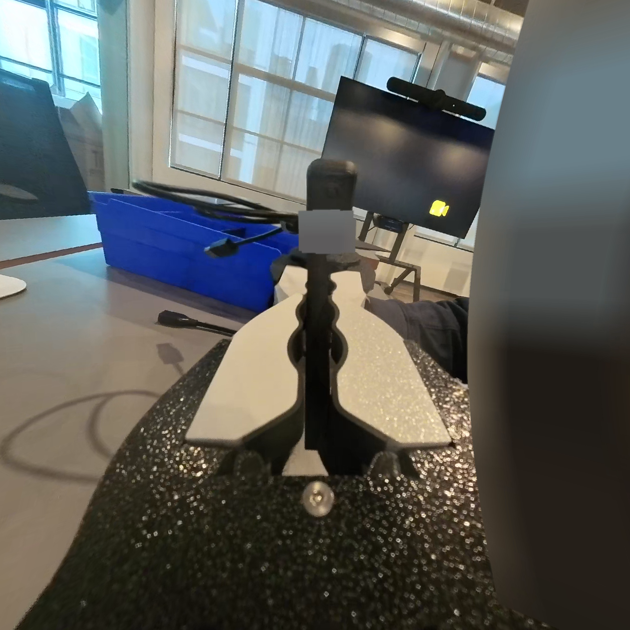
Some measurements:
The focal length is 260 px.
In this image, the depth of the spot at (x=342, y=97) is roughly 231.3 centimetres.
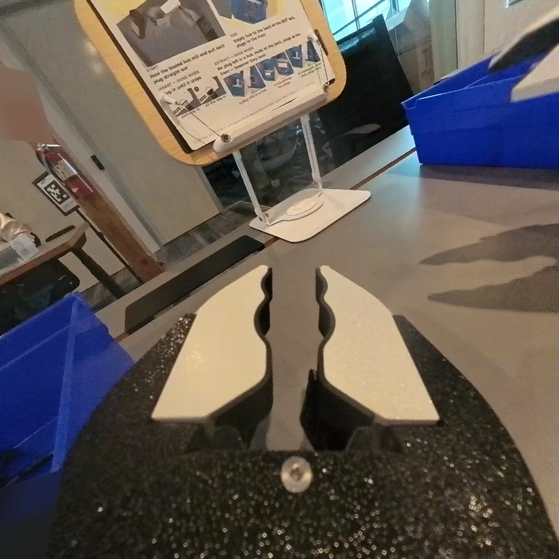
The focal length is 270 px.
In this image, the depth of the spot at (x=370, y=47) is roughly 115.6 centimetres.
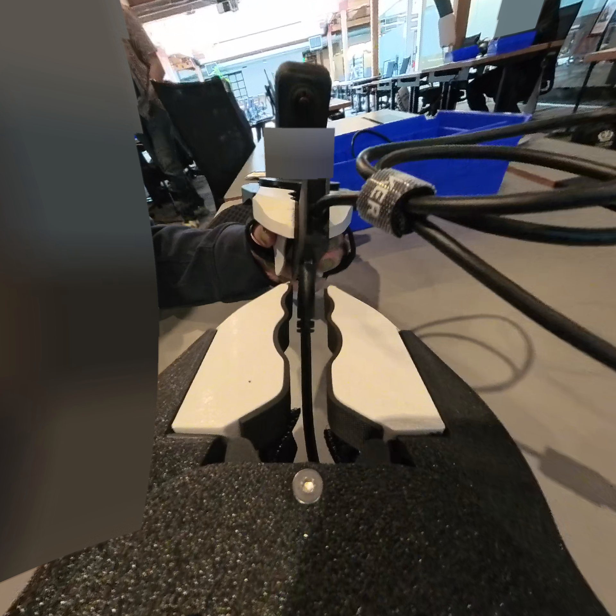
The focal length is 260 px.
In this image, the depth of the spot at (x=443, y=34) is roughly 261.8 centimetres.
